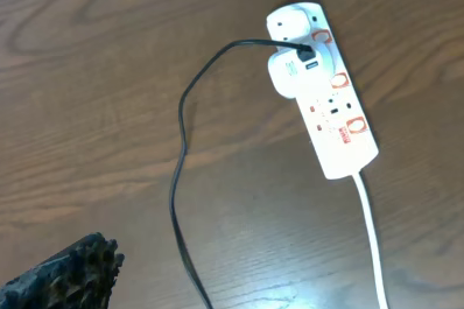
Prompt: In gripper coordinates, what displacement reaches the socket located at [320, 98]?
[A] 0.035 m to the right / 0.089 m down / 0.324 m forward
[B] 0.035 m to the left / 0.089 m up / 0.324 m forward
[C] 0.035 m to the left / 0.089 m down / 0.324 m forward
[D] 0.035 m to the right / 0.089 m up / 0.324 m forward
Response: [A] 0.035 m to the right / 0.089 m down / 0.324 m forward

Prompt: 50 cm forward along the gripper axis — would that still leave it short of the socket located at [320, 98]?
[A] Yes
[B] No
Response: [B] No

